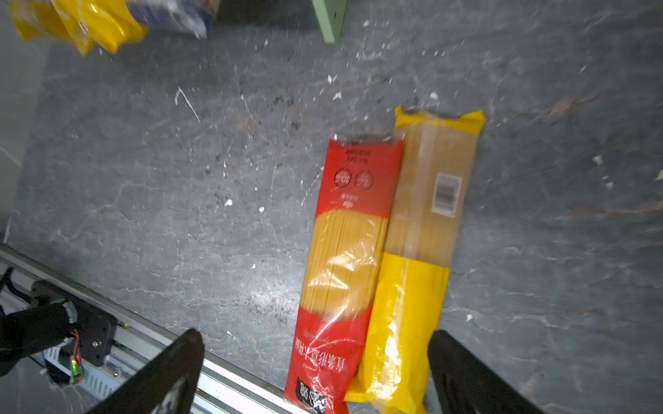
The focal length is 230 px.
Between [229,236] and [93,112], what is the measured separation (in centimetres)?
34.4

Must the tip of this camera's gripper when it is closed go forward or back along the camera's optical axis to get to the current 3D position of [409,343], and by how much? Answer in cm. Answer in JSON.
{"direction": "forward", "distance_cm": 12.0}

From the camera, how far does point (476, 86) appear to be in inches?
9.94

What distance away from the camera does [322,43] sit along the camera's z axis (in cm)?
30.2

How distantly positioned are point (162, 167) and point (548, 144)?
489 mm

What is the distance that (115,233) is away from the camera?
1.233 ft

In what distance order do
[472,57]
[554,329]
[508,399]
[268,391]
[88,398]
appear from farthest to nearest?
[88,398] → [268,391] → [472,57] → [554,329] → [508,399]

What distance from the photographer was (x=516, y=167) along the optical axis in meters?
0.239

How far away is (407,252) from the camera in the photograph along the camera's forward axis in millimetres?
223

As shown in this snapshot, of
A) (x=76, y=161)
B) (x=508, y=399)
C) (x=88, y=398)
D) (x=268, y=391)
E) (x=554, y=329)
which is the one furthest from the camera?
(x=76, y=161)

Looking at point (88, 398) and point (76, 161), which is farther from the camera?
point (76, 161)

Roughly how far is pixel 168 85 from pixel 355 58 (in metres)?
0.293

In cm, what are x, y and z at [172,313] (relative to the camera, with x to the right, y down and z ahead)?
(-21.4, 14.4, 33.7)

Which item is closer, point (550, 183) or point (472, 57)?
point (550, 183)

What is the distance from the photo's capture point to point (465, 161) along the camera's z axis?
232 millimetres

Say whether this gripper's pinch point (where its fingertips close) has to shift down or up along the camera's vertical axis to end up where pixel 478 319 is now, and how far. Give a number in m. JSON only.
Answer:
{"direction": "down", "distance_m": 0.058}

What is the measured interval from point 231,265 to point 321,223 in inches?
5.71

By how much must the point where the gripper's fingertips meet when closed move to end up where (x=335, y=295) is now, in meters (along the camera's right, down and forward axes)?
(0.017, 0.037, 0.151)

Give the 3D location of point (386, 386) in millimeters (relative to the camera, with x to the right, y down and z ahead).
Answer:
(63, 155, 215)

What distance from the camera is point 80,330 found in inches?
14.40

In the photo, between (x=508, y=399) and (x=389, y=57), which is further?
(x=389, y=57)

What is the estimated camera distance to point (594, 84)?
0.226 meters

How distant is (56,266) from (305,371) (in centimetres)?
48.2

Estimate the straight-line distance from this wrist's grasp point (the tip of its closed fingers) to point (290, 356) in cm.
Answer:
23.2

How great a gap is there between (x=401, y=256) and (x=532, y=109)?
197mm

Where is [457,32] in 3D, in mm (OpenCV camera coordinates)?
(156, -183, 261)

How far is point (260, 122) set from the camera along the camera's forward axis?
31.9cm
